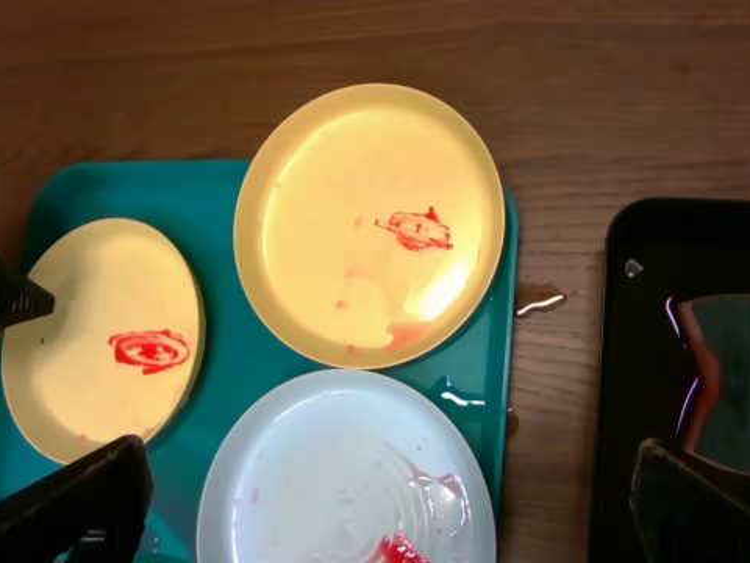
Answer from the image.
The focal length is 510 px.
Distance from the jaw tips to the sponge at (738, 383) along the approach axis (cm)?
15.6 cm
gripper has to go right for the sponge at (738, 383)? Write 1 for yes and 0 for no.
1
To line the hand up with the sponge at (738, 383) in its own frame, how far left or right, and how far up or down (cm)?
right 19.0 cm and down 9.5 cm
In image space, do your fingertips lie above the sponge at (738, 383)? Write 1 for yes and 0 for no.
0
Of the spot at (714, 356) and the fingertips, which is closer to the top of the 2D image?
the spot at (714, 356)
